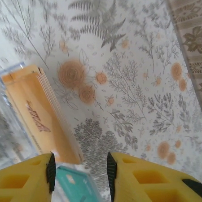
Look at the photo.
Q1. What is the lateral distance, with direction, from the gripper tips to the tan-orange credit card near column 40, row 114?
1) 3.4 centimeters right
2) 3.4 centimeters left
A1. 2

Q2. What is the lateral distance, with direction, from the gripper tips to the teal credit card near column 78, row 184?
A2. 0.2 centimeters left

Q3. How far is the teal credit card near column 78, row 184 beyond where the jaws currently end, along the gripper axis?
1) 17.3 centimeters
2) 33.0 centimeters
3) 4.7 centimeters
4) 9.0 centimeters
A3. 3

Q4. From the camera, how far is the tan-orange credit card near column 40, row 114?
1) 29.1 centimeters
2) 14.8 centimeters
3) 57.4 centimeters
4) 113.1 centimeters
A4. 2

